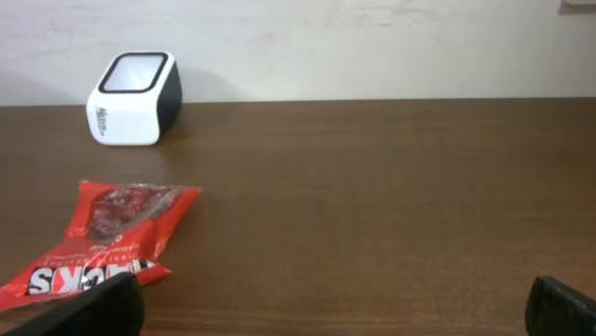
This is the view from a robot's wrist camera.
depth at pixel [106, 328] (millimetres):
86
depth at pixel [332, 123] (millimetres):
554
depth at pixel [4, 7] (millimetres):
589
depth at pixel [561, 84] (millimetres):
584
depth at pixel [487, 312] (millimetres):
280
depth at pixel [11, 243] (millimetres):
385
